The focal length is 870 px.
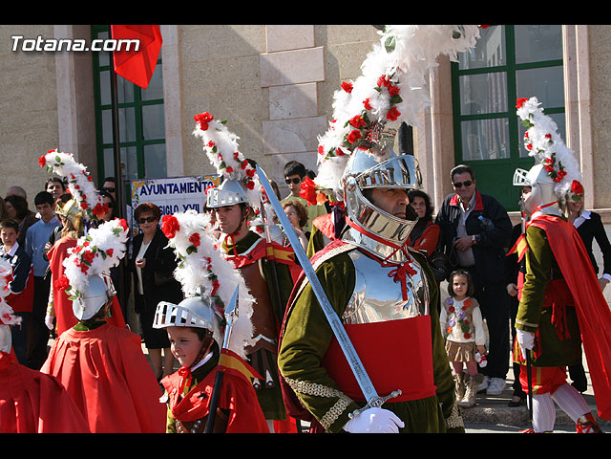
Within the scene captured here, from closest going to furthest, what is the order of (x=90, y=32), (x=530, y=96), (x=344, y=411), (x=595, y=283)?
(x=344, y=411), (x=595, y=283), (x=530, y=96), (x=90, y=32)

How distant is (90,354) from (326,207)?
283 cm

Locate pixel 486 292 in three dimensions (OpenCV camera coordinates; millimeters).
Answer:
(1491, 515, 7184)

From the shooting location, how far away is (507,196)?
9.66 metres

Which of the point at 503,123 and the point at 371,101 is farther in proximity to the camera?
the point at 503,123

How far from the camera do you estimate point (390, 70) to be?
3.41m

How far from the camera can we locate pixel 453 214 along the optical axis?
7.38 metres

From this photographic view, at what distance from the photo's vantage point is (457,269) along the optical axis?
7297 mm

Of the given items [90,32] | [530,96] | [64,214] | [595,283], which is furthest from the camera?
[90,32]

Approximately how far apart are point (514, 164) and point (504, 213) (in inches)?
100

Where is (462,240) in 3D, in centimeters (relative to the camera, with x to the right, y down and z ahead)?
(130, 9, 719)

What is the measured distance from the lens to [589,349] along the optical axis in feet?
18.1

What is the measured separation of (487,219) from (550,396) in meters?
1.93

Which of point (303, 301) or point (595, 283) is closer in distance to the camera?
point (303, 301)

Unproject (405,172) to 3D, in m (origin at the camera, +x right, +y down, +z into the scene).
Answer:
(0.38, -0.21, 3.29)

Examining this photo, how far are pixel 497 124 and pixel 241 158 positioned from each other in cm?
474

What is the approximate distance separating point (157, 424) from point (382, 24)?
309 cm

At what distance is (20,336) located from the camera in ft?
27.9

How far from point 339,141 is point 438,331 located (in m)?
0.85

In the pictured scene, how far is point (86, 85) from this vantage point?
38.0 ft

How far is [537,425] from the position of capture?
5.61 metres

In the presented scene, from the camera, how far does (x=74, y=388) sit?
5527 millimetres
